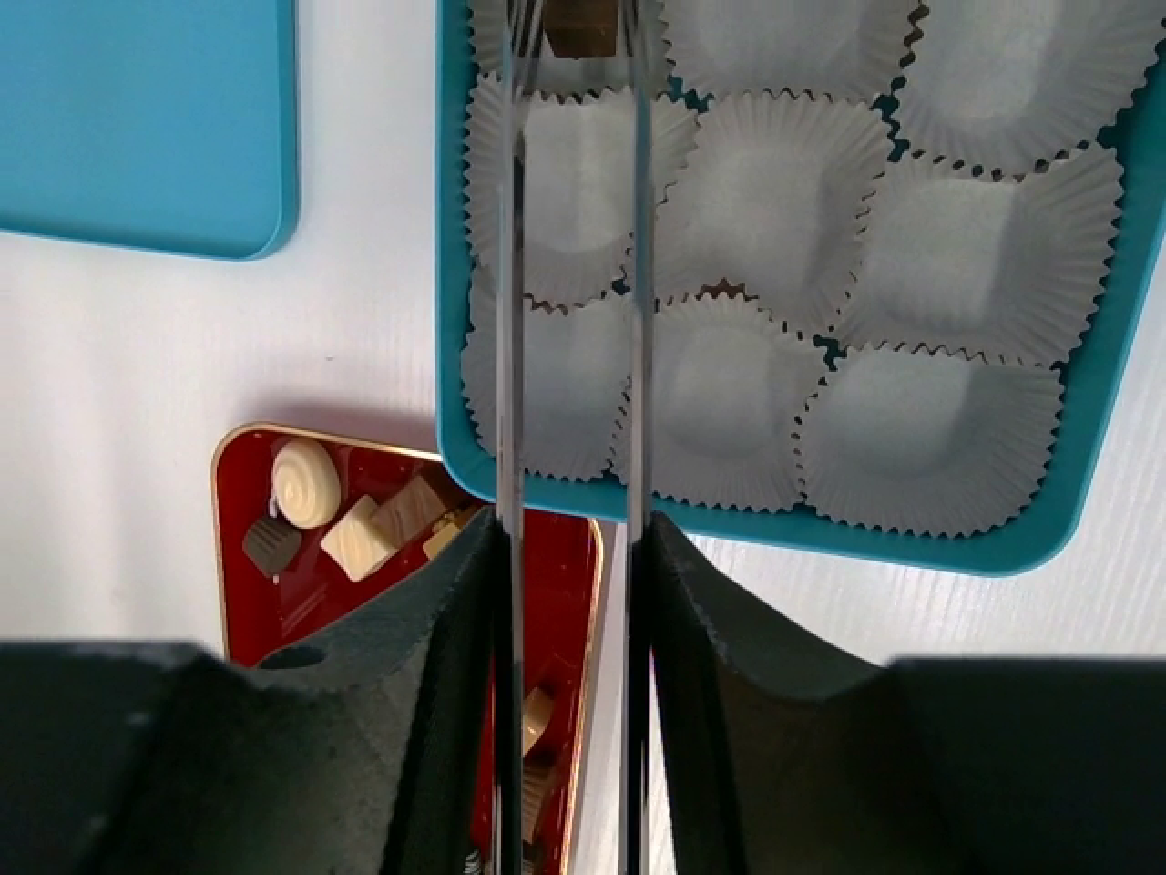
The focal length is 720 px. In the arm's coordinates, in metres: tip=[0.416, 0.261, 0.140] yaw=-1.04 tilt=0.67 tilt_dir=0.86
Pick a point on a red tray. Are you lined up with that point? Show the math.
Red tray: pixel (268, 615)
Going straight down, the gripper lands at: (655, 412)
Offset right in the picture ≈ -0.177 m
Offset up in the picture ≈ -0.106 m
Picture right, in the arm's axes = (cos(yaw), sin(yaw)) = (cos(-1.04), sin(-1.04)) = (0.506, -0.862)
Picture up, in the arm's axes = (-sin(yaw), cos(yaw)) = (0.862, 0.506)
Move = offset right × picture right + offset up × picture up = -0.177 × (0.506, -0.862) + (-0.106) × (0.862, 0.506) = (-0.181, 0.099) m
Goal = tip + move = (0.416, 0.261) + (-0.181, 0.099) = (0.235, 0.360) m
Length of the move = √((-0.181)² + 0.099²) = 0.206 m
Lined up (within 0.02 m)? 0.206 ≥ 0.02, so no
